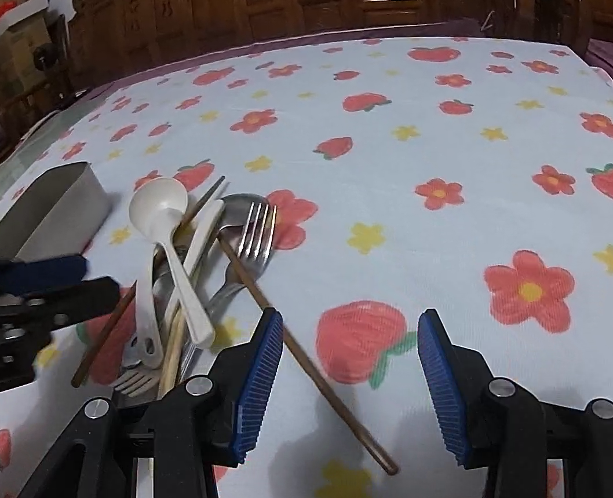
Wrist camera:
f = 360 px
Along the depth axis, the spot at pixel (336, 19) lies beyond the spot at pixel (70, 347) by 84.6 centimetres.
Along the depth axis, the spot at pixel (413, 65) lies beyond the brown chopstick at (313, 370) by 24.9 centimetres.
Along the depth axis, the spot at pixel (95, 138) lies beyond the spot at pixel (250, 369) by 44.1 centimetres.
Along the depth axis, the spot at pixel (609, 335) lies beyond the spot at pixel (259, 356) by 4.1 centimetres.
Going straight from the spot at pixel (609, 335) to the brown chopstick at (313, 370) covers 16.1 centimetres.
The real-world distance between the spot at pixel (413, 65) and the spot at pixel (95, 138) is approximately 53.2 centimetres.
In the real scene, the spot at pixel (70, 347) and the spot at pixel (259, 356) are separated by 21.4 centimetres, point to point.
